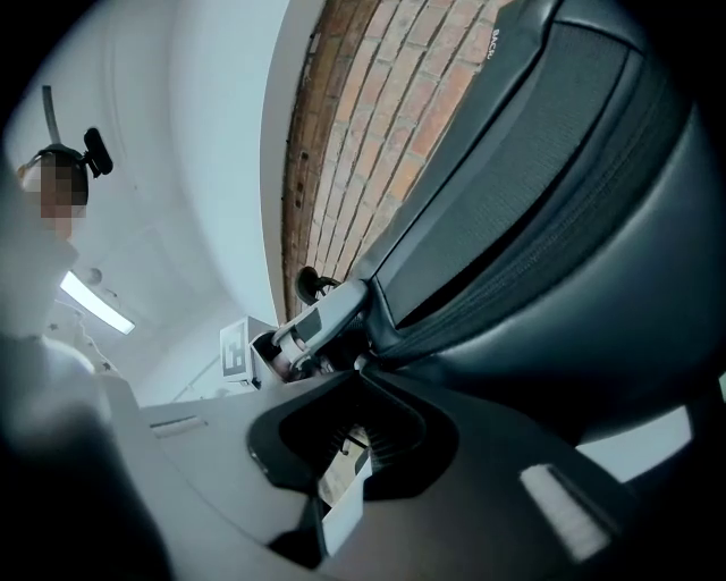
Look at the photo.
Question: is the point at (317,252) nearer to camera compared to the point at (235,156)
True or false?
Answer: False.

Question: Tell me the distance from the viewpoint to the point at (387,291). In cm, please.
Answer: 13.8 cm.

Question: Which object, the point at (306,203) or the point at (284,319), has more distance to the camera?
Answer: The point at (284,319).

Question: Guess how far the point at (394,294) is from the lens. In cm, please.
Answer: 13.0 cm.

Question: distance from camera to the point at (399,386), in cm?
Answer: 8.1 cm.

